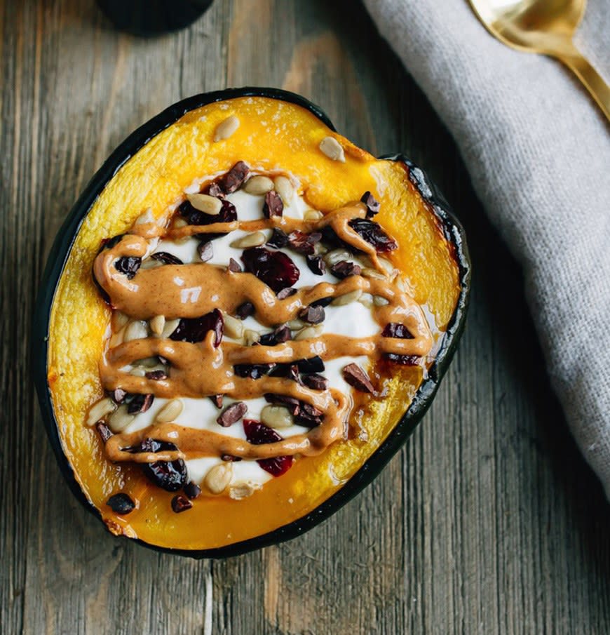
The physical width of the orange squash flesh at (163,188) comes out to 0.113 m.
The real-world width of the roasted acorn squash half at (163,190) is close to 0.123 m.
The length of the dried cranberry at (270,267) is about 0.018 m.
Width-wise, the almond butter drizzle at (220,361) comes in at 0.098 m.
In this image, the depth of the roasted acorn squash half at (163,190) is roughly 0.406 m.
